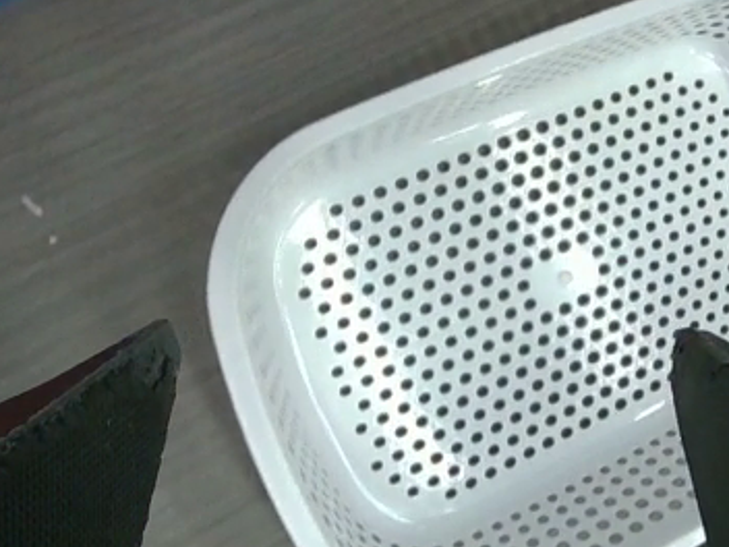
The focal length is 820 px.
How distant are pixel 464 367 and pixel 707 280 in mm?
152

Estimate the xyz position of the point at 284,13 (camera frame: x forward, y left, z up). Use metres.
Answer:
(0.395, 0.038, 0.126)

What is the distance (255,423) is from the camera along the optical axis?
32.2 cm

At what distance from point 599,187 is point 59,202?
0.886 ft

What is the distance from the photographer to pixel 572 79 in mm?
419

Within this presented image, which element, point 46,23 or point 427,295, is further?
point 427,295

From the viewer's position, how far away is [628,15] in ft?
1.118

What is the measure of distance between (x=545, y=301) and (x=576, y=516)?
110mm

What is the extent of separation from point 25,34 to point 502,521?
1.061ft

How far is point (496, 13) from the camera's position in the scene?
41.8 cm

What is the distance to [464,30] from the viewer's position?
41.5 centimetres

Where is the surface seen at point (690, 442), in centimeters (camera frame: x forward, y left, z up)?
(13.3, -5.5, -2.8)

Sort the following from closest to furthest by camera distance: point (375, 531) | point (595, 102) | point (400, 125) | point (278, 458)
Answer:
point (278, 458) → point (400, 125) → point (375, 531) → point (595, 102)

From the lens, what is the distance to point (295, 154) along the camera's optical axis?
0.317 m

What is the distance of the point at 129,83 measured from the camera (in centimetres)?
38.4

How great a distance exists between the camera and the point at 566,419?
0.437 m

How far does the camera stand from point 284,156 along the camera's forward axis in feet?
1.038

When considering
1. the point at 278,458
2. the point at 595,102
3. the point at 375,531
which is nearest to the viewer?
the point at 278,458

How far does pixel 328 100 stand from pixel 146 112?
0.085 metres

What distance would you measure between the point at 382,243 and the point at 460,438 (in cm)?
11.0

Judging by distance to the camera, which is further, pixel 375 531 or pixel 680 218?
pixel 680 218

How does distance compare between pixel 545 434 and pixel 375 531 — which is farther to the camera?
pixel 545 434

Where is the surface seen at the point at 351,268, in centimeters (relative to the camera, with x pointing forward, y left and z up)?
(41.0, 0.6, 0.3)
